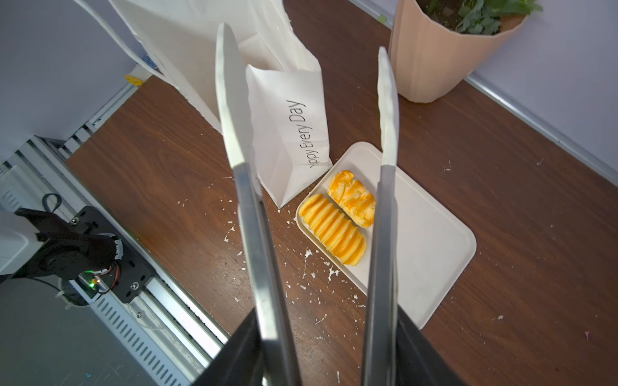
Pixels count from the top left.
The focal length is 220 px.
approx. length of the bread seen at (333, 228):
13.9 cm
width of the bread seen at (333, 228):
6.0 cm
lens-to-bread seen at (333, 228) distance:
38.6 cm
